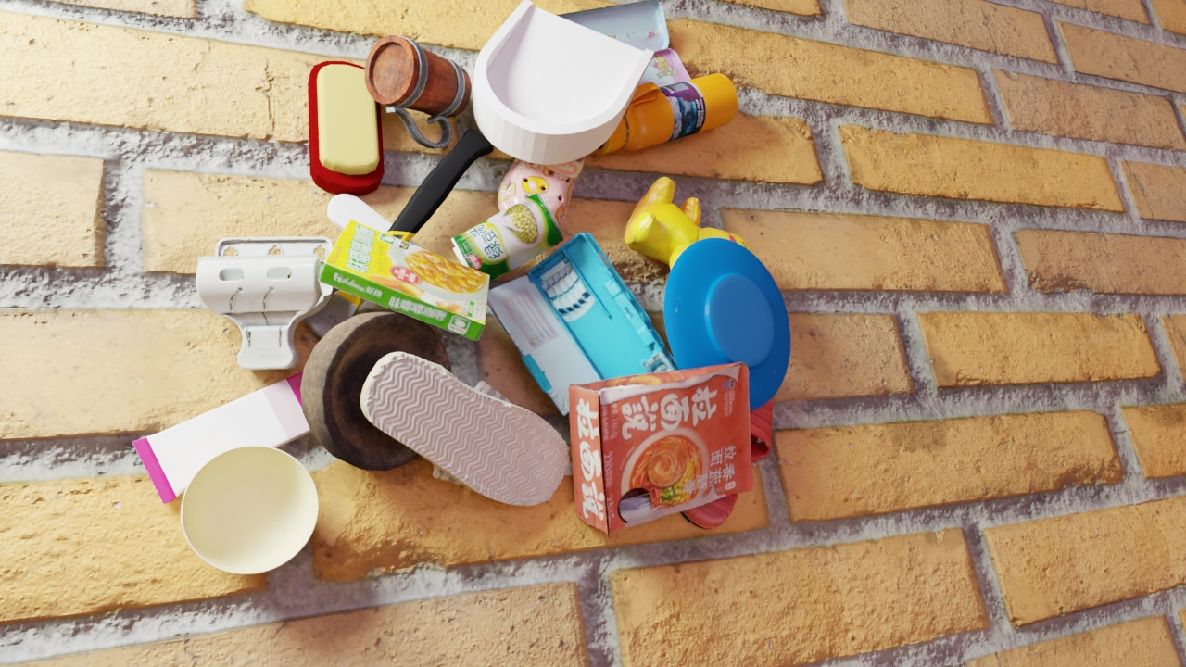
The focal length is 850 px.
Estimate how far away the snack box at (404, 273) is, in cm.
90.0
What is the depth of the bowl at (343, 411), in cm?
87.4
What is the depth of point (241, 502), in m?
0.77
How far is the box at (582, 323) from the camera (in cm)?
102.6
